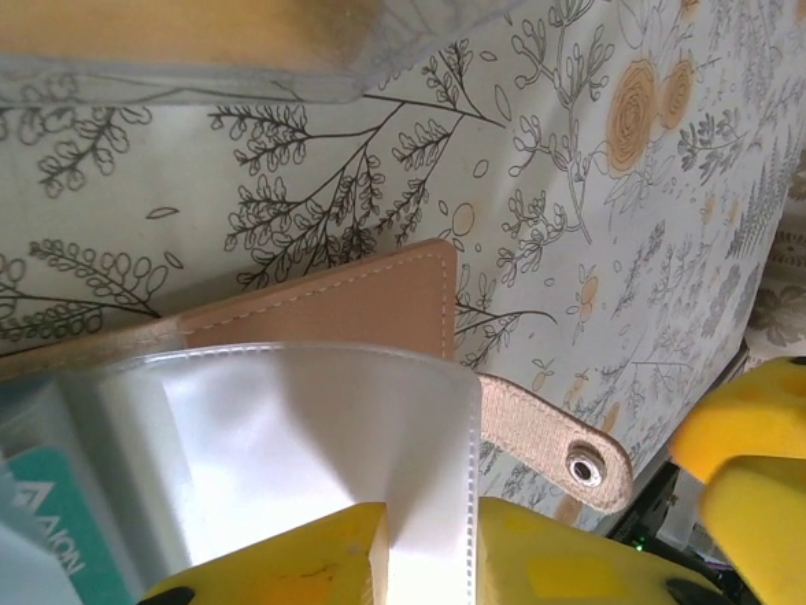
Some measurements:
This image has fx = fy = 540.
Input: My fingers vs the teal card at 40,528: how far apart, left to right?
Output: Left: 5.3 cm.
